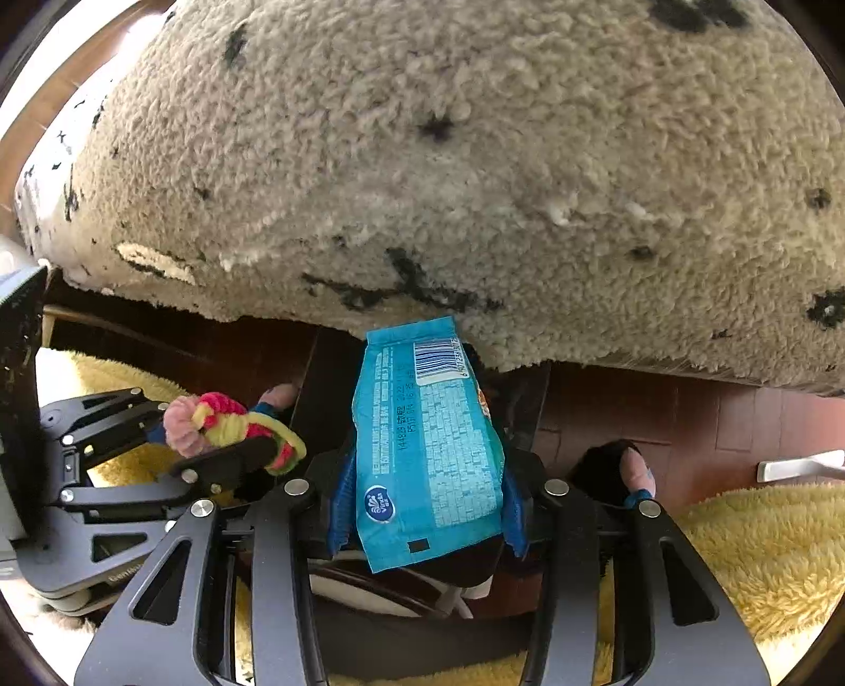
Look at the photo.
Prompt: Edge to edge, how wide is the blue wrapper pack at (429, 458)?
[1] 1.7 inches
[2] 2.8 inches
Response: 1

